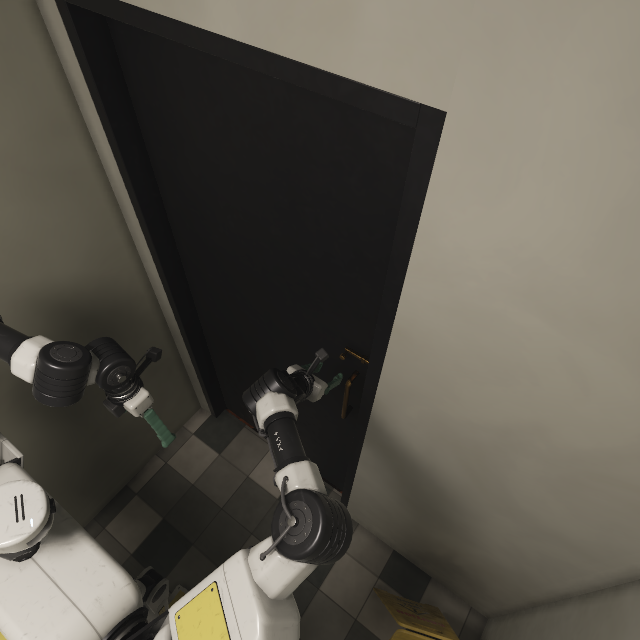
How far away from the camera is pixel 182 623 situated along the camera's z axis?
70.0 cm

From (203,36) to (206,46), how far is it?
1.6 cm

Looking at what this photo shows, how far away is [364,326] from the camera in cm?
121.9

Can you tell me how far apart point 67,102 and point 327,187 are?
2.500ft

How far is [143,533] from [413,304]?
6.395ft

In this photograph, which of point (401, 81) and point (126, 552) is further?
point (126, 552)

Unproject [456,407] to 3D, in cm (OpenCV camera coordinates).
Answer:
(32.6, 20.9, 106.8)

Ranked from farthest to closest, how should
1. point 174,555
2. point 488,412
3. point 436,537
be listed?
1. point 174,555
2. point 436,537
3. point 488,412

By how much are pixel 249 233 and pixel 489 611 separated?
1868mm

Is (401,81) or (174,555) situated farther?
(174,555)

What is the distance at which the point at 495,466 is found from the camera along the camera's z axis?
1136mm

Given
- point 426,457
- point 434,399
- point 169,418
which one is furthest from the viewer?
point 169,418

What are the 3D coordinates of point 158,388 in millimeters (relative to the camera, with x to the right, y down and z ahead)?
(-772, 328, 2137)

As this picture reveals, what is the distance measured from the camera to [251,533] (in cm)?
217.9

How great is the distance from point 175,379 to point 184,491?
0.589 metres

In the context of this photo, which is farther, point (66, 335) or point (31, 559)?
point (66, 335)

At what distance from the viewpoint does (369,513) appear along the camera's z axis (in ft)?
6.596

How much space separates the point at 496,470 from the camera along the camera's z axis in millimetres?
1145

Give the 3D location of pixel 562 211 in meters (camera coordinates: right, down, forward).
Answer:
(0.333, -0.149, 0.614)

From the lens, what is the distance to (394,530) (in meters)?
1.957

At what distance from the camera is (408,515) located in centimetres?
173.4

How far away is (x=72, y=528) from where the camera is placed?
804mm

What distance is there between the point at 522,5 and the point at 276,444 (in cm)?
71.7
